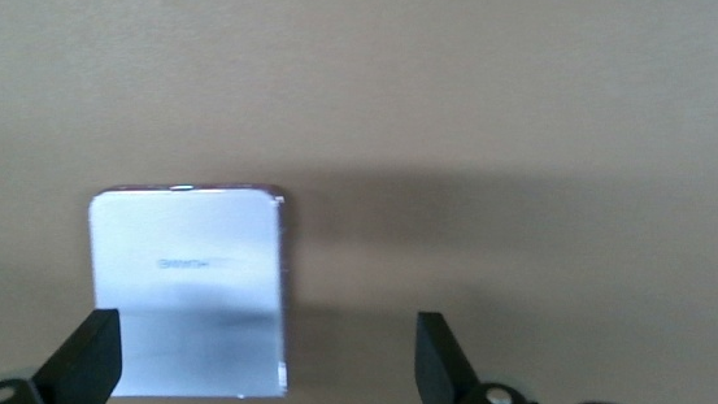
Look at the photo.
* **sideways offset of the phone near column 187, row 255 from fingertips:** Left by 36 millimetres
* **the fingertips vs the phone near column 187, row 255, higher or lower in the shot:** Lower
